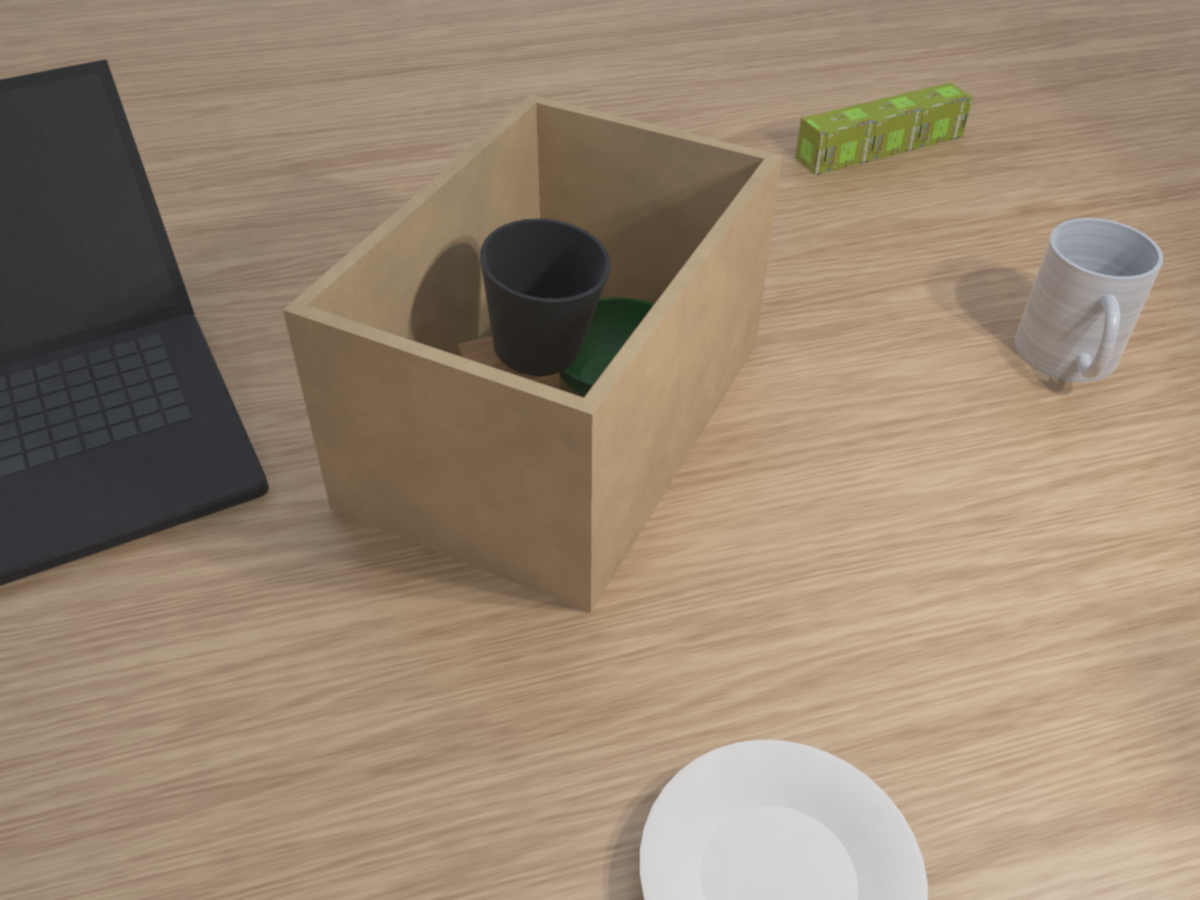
The photo places the mug located at x=1087, y=299 at a depth of eighty-one centimetres.
The photo places the cup located at x=546, y=274 at a depth of seventy-eight centimetres.
The photo places the box located at x=882, y=127 at a depth of one hundred eight centimetres.
